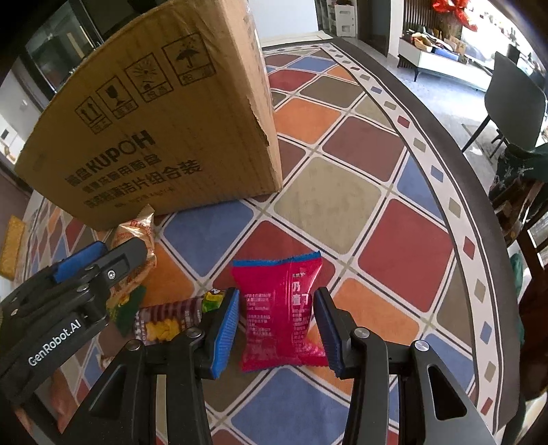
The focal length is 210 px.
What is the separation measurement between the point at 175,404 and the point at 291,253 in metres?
0.121

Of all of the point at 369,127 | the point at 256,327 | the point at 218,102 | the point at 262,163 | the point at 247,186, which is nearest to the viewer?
the point at 218,102

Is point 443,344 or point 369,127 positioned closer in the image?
point 443,344

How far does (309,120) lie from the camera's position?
0.199 metres

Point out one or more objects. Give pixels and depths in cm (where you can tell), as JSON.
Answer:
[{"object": "low white cabinet", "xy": [445, 65]}, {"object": "red packet", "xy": [281, 308], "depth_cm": 10.6}, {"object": "dark chair", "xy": [514, 99]}]

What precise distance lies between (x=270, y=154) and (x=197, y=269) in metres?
0.102

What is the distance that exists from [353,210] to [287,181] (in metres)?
0.060

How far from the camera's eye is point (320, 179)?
0.553 ft

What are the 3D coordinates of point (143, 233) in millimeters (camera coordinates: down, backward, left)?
(-2, -151, 111)

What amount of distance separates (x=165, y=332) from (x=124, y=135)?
0.456 ft

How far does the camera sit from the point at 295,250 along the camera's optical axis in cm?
15.0

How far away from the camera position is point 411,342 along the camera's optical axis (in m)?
0.109

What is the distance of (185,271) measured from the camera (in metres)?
0.158

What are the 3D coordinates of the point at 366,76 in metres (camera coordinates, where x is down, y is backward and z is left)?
(-0.235, -0.225, -0.132)

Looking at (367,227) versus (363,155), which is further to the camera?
(363,155)

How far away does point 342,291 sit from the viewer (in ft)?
0.437

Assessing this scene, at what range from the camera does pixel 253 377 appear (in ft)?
0.393

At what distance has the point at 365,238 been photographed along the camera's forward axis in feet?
0.471
